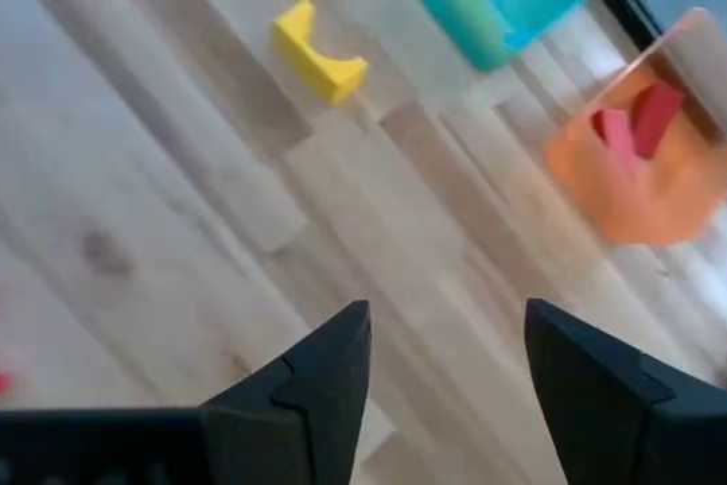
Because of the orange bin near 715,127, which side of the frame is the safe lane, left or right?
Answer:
left
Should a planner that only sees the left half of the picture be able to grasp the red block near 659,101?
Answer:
no
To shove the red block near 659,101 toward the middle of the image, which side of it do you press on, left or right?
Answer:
right
